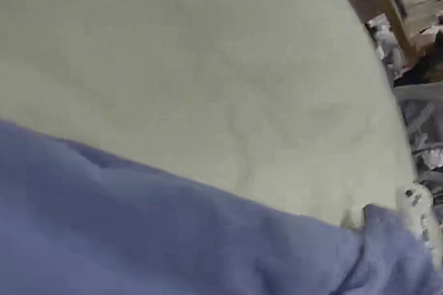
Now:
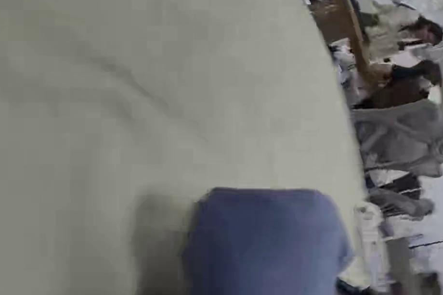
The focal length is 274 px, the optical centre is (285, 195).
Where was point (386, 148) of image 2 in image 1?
[437, 127]
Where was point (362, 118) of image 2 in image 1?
[408, 96]
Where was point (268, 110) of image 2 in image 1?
[242, 58]
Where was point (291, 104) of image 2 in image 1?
[292, 59]
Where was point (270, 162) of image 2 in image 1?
[238, 124]
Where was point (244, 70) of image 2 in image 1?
[198, 10]
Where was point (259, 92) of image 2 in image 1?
[226, 37]
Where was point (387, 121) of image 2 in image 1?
[435, 98]
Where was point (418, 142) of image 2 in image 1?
out of view
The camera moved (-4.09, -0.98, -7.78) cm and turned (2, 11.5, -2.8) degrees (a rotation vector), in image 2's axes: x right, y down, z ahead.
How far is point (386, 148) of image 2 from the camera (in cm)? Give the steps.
Same point in image 1: (437, 127)
Lens distortion: too large to triangulate
Depth ~ 137.2 cm
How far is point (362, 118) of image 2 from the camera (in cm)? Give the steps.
Same point in image 1: (408, 96)
Lens distortion: too large to triangulate
Depth ~ 136.7 cm
